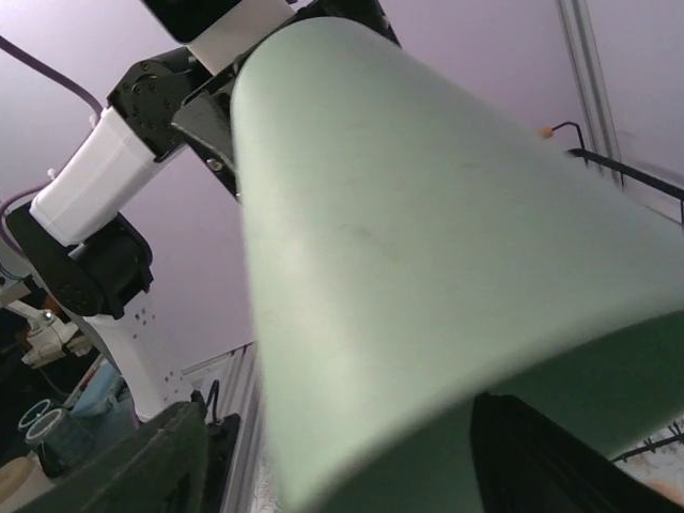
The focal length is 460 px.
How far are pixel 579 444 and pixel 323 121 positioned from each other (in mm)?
80

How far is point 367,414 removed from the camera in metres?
0.061

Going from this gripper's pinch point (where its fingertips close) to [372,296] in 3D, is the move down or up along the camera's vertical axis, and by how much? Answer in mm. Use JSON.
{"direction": "up", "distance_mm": 29}

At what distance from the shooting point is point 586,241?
66mm

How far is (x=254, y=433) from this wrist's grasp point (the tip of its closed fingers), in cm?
69.3

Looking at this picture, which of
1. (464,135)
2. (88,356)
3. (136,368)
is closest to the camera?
(464,135)

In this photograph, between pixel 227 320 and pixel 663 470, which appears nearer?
pixel 663 470

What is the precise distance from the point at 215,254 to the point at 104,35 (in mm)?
401

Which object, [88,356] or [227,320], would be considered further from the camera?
[88,356]

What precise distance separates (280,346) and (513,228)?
0.044m

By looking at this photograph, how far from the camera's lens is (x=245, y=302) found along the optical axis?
929 mm

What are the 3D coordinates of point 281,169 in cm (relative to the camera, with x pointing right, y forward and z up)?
(-1.4, 10.4, 2.0)

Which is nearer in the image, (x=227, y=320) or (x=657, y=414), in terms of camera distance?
(x=657, y=414)

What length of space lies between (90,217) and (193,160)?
1.310 ft

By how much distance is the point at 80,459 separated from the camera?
876mm

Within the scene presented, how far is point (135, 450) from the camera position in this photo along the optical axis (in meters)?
0.066

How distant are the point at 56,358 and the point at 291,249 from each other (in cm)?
168.4

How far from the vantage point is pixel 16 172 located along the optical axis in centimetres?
80.5

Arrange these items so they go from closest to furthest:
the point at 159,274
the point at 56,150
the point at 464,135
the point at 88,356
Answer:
the point at 464,135 → the point at 56,150 → the point at 159,274 → the point at 88,356

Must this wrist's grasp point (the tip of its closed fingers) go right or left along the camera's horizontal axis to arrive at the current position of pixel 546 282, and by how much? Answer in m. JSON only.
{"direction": "right", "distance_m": 0.026}

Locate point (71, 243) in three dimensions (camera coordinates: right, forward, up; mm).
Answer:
(-265, 445, 13)

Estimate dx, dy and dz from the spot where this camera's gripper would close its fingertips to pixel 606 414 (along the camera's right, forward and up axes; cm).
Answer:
(6.1, 1.2, -0.2)

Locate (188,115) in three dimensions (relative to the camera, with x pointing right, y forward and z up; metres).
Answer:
(-0.066, 0.197, 0.060)

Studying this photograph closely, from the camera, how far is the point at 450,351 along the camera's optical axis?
0.059 metres

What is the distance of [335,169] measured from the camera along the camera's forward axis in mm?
92

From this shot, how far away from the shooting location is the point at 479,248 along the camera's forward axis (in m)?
0.068

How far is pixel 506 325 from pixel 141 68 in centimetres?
31.6
